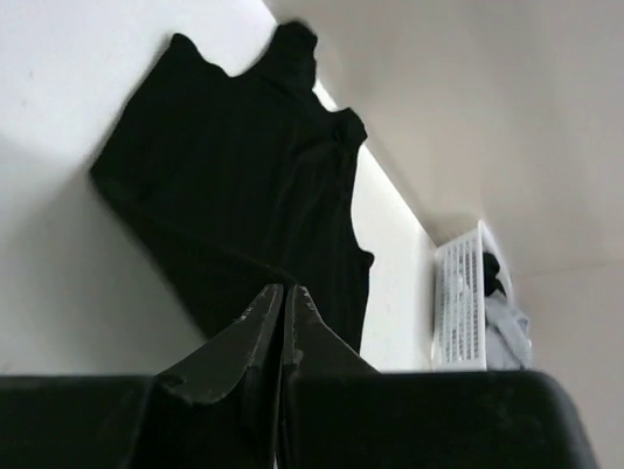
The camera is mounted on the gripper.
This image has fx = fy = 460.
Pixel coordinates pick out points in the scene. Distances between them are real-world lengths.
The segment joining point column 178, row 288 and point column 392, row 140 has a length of 53.8cm.
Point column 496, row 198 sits 87.4cm from the camera.
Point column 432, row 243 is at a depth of 96.0cm.
